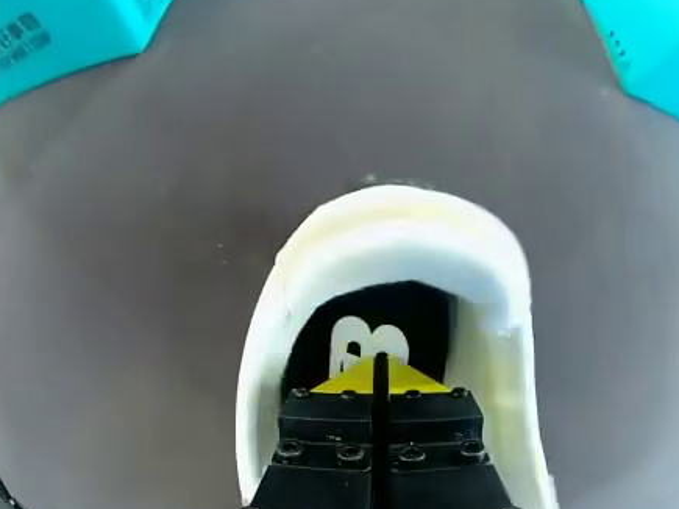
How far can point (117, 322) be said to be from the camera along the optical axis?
164 millimetres

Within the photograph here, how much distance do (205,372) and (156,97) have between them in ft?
0.58

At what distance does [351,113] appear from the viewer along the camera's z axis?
17.9 centimetres

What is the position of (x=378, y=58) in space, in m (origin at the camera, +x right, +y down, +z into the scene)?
(0.022, -0.127, 0.185)

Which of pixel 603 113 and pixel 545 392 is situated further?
pixel 603 113

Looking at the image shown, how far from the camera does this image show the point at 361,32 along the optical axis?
0.617 ft

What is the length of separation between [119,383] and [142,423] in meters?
0.03

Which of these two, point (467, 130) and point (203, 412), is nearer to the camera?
point (203, 412)

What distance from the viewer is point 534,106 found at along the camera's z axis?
7.12 inches

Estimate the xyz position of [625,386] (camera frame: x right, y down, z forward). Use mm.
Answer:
(198, 100, 154)

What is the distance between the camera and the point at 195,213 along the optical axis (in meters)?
0.17

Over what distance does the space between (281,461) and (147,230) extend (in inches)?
6.12

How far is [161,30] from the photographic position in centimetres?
19.1

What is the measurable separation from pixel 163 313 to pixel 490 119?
22.8 centimetres

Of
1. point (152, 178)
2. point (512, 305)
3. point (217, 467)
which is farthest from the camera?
point (152, 178)

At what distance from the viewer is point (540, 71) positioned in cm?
18.5

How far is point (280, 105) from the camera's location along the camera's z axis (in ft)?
0.59

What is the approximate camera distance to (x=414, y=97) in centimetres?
18.1

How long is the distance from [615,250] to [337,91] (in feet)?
0.70

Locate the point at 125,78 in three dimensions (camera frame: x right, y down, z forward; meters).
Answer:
(-0.170, -0.128, 0.186)

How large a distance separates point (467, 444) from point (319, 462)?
36 millimetres

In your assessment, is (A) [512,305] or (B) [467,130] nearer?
(A) [512,305]

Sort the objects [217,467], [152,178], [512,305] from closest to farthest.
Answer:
1. [512,305]
2. [217,467]
3. [152,178]
